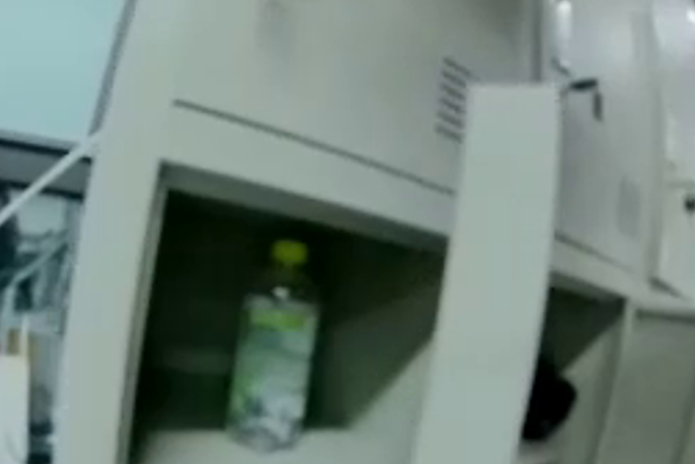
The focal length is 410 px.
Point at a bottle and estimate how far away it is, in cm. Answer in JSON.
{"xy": [268, 343], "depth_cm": 35.5}
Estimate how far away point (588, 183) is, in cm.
35.1
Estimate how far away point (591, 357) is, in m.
0.469
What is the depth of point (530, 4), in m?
0.309
